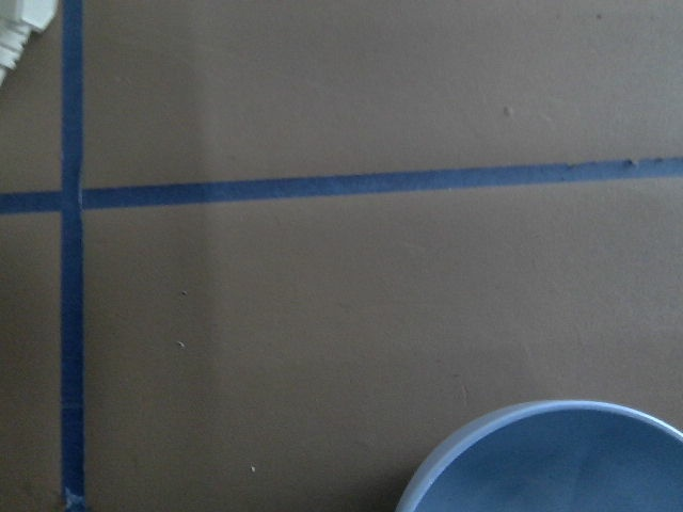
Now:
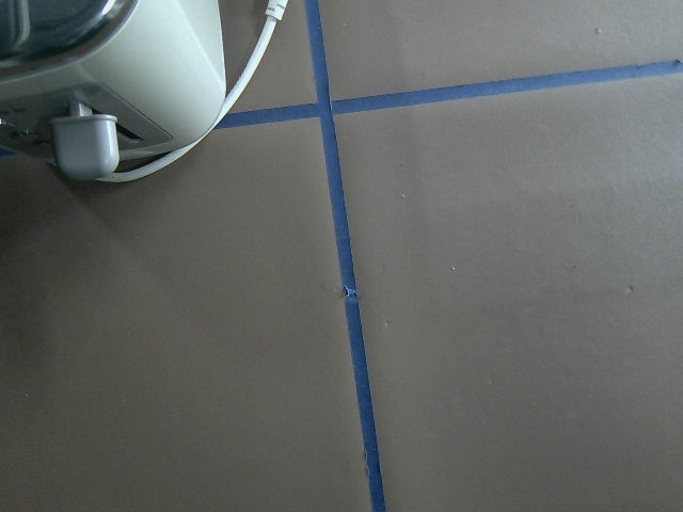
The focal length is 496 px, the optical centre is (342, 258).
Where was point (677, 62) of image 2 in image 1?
[628, 163]
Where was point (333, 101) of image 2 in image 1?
[85, 190]
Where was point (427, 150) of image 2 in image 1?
[228, 275]
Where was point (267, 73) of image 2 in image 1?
out of view
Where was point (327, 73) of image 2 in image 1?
[81, 146]
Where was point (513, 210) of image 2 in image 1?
[362, 379]
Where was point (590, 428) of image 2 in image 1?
out of view
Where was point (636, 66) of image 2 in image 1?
[564, 165]
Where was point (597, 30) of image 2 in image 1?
[505, 108]
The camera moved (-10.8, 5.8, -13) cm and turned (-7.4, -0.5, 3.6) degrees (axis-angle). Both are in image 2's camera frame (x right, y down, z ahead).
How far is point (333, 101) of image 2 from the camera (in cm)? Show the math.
In image 1: (85, 190)
Lens distortion: small
Without the rotation = (85, 190) rotated by (7.4, 0.5, -3.6) degrees = (78, 140)
Disparity in x = 78 − 333 = -255 px
Pixels from centre = 78 − 342 = -264 px
Depth = (focal length × move right − pixels from centre × move ahead) / disparity = (496 × (-10.8) − (-264) × (-13)) / (-255) = (-5356.8 − 3432) / (-255) = -8788.8 / (-255) = 34.5 cm
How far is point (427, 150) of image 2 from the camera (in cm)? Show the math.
In image 1: (228, 275)
Lens distortion: small
Without the rotation = (228, 275) rotated by (7.4, 0.5, -3.6) degrees = (231, 218)
Disparity in x = 231 − 427 = -196 px
Pixels from centre = 231 − 342 = -111 px
Depth = (focal length × move right − pixels from centre × move ahead) / disparity = (496 × (-10.8) − (-111) × (-13)) / (-196) = (-5356.8 − 1443) / (-196) = -6799.8 / (-196) = 34.7 cm
